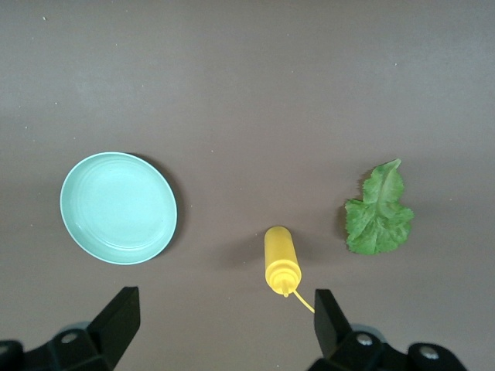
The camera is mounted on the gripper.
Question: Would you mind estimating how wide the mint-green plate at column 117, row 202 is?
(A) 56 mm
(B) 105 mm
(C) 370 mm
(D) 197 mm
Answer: D

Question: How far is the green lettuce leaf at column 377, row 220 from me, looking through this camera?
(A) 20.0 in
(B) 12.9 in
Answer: A

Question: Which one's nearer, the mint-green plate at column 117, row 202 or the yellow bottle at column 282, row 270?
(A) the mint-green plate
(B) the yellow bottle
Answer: B

